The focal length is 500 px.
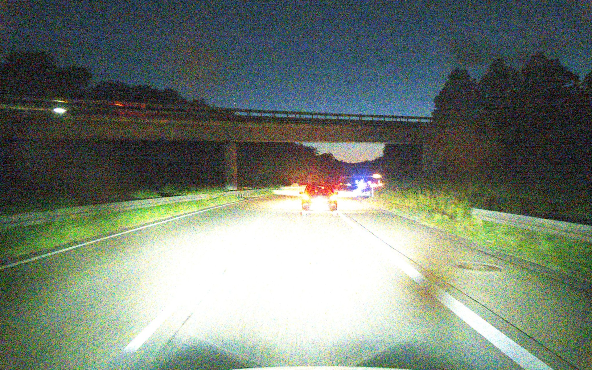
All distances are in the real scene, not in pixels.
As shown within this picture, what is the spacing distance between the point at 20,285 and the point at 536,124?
3375 cm

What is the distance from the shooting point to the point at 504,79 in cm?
6496

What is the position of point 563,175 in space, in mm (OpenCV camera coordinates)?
(11690, -284, 22150)

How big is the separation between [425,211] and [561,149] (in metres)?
6.83

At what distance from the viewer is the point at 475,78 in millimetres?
65203

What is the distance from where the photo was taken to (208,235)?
14.2 m

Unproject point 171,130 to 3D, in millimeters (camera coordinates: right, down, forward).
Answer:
(-10715, -4100, 41375)

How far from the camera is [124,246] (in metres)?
11.6

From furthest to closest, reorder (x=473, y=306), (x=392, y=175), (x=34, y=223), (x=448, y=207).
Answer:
1. (x=392, y=175)
2. (x=448, y=207)
3. (x=34, y=223)
4. (x=473, y=306)

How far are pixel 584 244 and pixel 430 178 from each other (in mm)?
41000

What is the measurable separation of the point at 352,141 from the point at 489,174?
25.2m

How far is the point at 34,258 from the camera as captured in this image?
9.58 m

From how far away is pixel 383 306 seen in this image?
6201 mm

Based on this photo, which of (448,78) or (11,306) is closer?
(11,306)

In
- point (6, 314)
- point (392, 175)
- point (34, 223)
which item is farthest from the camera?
point (392, 175)

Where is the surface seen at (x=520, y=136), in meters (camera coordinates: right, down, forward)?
(13.13, -2.58, 29.78)

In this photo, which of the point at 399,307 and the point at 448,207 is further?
the point at 448,207

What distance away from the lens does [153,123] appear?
39.2 meters

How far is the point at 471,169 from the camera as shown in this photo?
31.8 m

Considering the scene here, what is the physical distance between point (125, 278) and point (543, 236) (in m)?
8.71

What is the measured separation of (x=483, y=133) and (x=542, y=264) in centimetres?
2961

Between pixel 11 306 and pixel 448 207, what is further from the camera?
pixel 448 207

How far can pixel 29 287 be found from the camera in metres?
7.05
